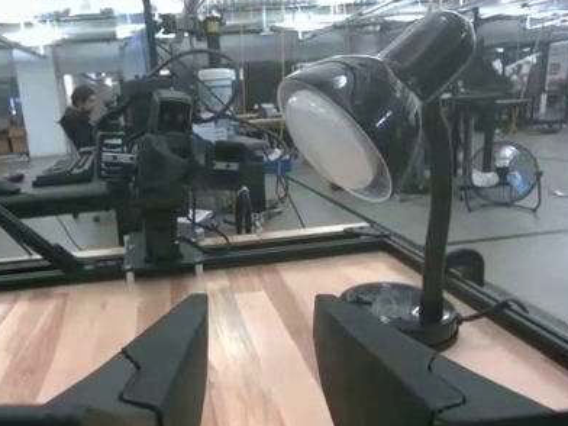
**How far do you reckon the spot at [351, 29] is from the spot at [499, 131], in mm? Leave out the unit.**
1673

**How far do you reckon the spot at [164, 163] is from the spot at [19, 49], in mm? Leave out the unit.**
4629

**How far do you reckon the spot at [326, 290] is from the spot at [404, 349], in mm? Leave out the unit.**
583

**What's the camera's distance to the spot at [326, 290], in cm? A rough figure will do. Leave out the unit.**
65

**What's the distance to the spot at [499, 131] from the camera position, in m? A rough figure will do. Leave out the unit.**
4.67

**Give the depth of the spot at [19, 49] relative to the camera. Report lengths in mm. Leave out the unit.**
4210

